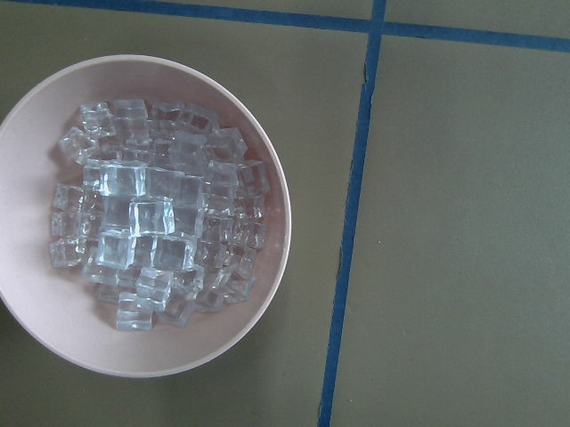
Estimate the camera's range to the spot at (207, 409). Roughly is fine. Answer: 36 cm
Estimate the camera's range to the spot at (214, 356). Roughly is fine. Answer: 26 cm
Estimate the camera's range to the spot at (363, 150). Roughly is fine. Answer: 34 cm
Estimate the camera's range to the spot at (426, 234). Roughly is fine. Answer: 34 cm
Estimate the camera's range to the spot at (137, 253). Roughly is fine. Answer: 30 cm
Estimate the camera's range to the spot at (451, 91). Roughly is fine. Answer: 33 cm
